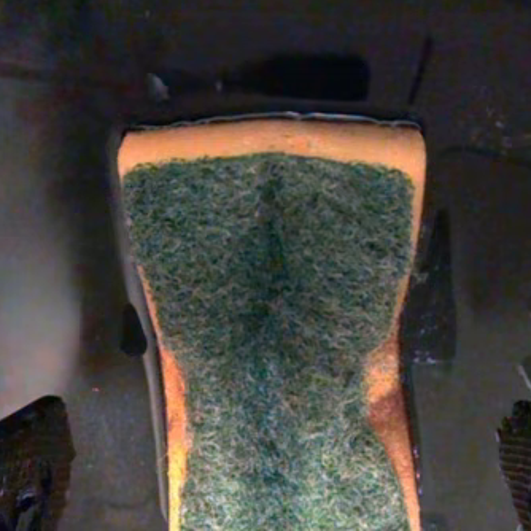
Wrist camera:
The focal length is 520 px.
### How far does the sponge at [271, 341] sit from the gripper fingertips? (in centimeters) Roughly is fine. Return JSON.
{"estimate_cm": 2}

